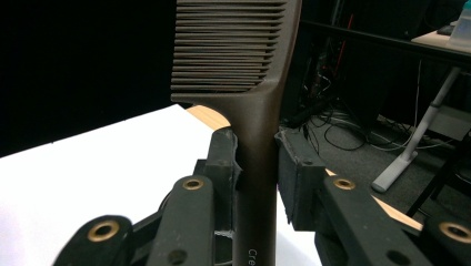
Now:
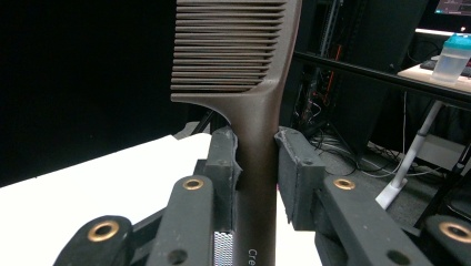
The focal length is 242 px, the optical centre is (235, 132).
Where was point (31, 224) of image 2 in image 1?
[52, 184]
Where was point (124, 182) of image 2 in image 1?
[134, 148]
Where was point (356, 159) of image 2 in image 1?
[365, 132]
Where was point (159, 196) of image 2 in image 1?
[167, 160]
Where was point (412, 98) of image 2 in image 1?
[427, 68]
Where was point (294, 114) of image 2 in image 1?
[303, 88]
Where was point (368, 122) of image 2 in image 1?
[379, 94]
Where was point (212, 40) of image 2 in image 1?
moved
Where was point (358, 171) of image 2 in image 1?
[367, 144]
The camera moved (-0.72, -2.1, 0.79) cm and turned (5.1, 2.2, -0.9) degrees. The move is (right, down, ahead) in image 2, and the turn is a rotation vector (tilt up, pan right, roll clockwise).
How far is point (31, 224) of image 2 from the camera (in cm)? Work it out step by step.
Same point in image 1: (52, 184)
Lens distortion: small
Corrected for the turn = (52, 184) rotated by (-5.1, -2.2, 0.9) degrees = (31, 206)
Parallax in y = 206 - 224 = -18 px
Pixels from centre = 206 - 132 = 74 px
Depth = (focal length · move down - pixels from centre · move ahead) / parallax = (242 · (-2.1) - 74 · 0.79) / (-18) = (-508.2 - 58.46) / (-18) = -566.66 / (-18) = 31.5 cm
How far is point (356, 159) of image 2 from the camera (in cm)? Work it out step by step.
Same point in image 1: (365, 132)
Lens distortion: small
Corrected for the turn = (365, 132) rotated by (-5.1, -2.2, 0.9) degrees = (354, 155)
Parallax in y = 155 - 159 = -4 px, too small to triangulate
Depth by eye ≈ 156.9 cm
